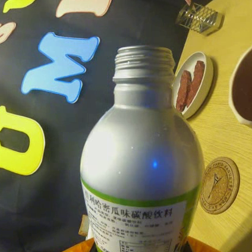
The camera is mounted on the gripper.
The distance from the round brown coaster at (219, 185) to the silver bottle at (141, 150) is 248 millimeters.
Point (133, 162) and point (3, 205) are 1000 millimeters apart.
The depth of the round brown coaster at (219, 185) is 259 millimeters.
The silver bottle at (141, 150) is at a depth of 73 millimeters.
The camera depth at point (127, 85) is 84 millimeters.
The estimated depth of point (3, 205) from the camera is 749 millimeters.
The depth gap between point (241, 183) and the farther point (77, 232) is 526 millimeters.
